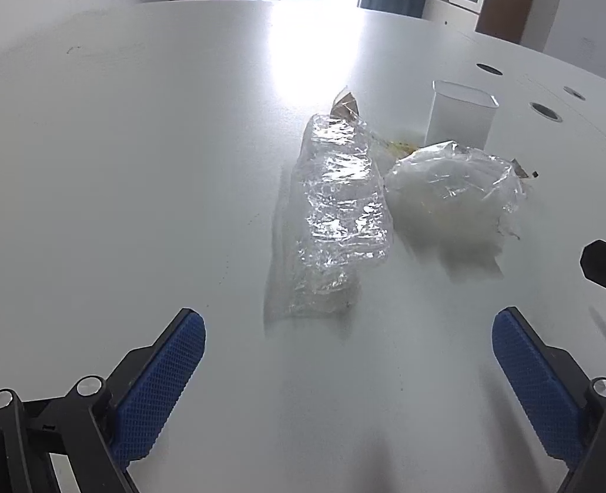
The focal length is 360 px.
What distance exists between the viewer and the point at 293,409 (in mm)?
150

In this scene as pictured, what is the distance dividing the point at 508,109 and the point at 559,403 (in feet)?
1.675

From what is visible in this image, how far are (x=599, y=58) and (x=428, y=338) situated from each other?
294.7 centimetres

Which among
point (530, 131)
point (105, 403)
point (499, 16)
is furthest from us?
point (499, 16)

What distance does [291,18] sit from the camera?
2.250ft

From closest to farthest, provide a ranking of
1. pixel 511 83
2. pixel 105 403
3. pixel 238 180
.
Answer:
1. pixel 105 403
2. pixel 238 180
3. pixel 511 83

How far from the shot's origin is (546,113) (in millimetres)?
473

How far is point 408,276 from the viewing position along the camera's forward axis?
0.209 m

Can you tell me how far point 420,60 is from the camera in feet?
1.809

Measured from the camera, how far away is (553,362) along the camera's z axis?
0.250 ft

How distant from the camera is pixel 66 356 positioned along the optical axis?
5.91 inches

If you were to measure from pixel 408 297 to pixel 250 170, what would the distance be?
150mm

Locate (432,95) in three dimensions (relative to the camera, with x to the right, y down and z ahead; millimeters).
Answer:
(169, -200, 430)

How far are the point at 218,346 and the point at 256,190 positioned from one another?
0.122 m

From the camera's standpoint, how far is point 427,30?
2.646ft

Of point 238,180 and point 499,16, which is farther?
point 499,16

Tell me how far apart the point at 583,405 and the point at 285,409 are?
12.0cm

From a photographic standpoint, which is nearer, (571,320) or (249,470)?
(249,470)

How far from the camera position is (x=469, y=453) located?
135mm

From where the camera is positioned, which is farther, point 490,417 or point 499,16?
point 499,16

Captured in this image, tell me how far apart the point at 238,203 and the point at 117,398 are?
178 millimetres

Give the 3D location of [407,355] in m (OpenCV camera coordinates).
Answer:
(0.051, 0.056, 0.173)

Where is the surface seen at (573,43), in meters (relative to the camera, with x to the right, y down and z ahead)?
(1.830, -1.376, 1.667)
